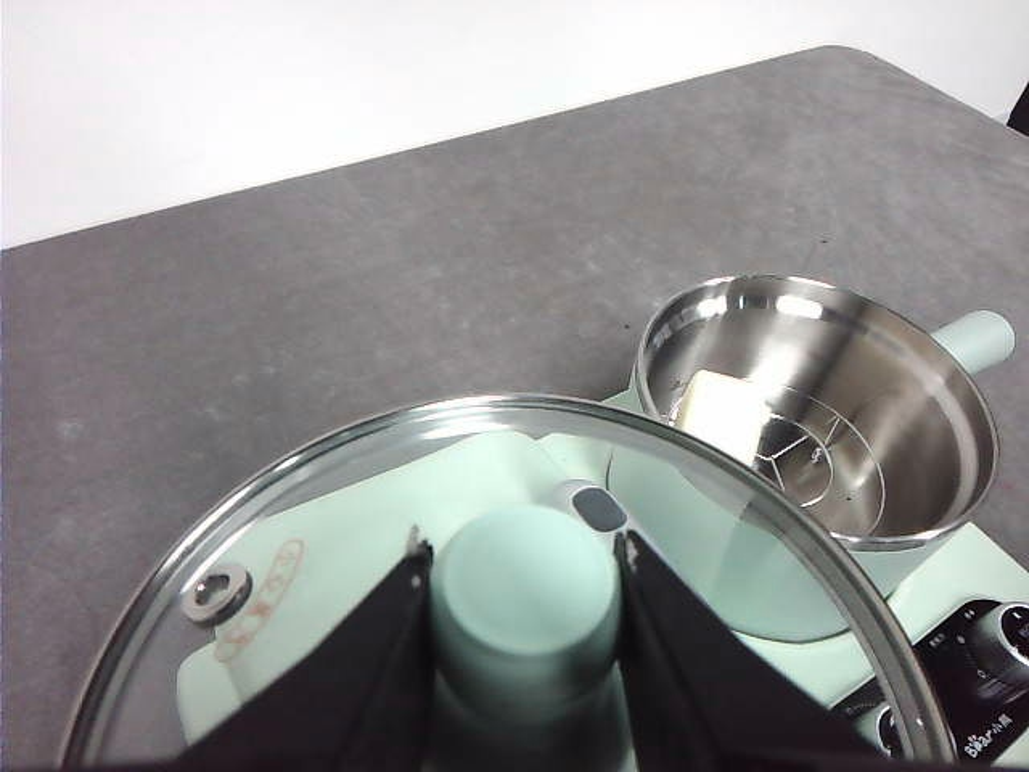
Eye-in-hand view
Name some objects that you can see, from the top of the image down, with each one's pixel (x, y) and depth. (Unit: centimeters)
1. white block: [725, 412], 34.8 cm
2. metal pot: [878, 425], 37.4 cm
3. light green toy stove: [290, 480], 20.0 cm

